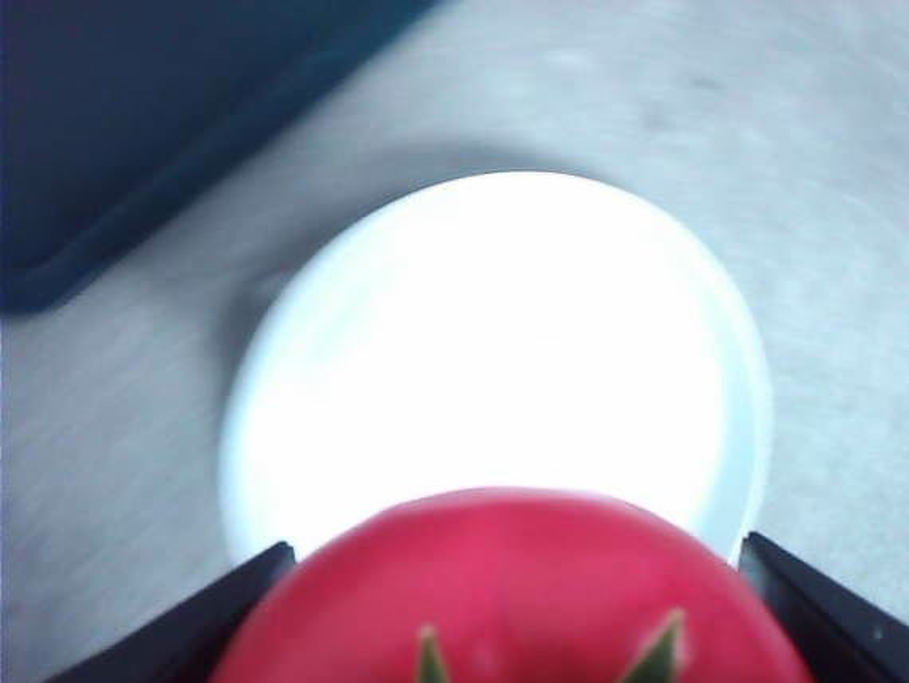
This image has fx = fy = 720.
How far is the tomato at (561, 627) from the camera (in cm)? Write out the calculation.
Actual span: about 6.3 cm
Endpoints: (241, 627), (780, 627)
Span in the image = 780 - 241 = 539 px
Distance = focal length * actual span / span in the image = 720 * 6.3 / 539 = 8.4 cm
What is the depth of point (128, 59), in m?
0.214
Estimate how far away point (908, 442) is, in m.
0.312
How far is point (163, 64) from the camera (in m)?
0.216
